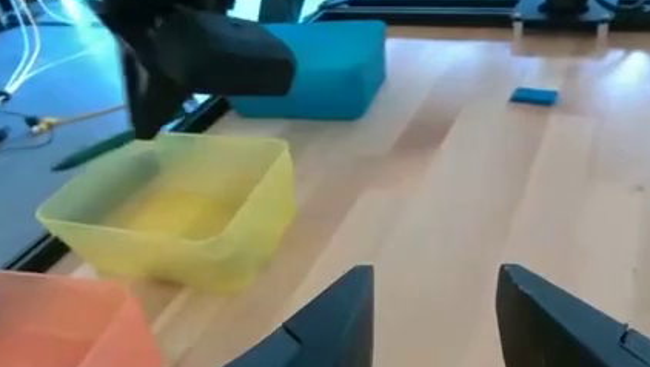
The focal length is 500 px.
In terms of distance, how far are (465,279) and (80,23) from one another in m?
4.736

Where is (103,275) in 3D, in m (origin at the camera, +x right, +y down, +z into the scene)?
(-0.193, 0.082, 0.461)

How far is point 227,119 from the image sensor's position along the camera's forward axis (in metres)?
0.648

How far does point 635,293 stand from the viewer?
0.316 metres

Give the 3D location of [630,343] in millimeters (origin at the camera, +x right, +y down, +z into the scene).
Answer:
(44, 23, 66)

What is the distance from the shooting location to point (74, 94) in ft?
10.764

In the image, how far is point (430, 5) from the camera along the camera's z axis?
0.762 m

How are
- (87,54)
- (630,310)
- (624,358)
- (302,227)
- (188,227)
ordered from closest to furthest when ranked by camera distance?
1. (624,358)
2. (630,310)
3. (302,227)
4. (188,227)
5. (87,54)

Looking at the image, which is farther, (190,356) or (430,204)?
(430,204)

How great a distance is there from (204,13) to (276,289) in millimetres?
215

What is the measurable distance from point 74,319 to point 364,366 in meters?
0.362

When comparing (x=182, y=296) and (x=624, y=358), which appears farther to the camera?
(x=182, y=296)

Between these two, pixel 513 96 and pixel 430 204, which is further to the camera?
pixel 513 96

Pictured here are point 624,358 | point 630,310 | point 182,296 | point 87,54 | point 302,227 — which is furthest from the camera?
point 87,54

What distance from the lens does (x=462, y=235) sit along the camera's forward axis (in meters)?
0.398

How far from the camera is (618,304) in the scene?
31.3 centimetres

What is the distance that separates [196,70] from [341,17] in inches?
23.83

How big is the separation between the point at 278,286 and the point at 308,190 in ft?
0.390

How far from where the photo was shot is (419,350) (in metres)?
0.325

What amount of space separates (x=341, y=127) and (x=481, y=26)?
29.2cm

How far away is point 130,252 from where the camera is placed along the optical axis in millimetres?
409

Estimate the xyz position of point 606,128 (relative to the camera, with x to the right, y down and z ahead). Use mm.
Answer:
(277, -54, 463)

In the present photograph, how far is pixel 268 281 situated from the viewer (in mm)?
409
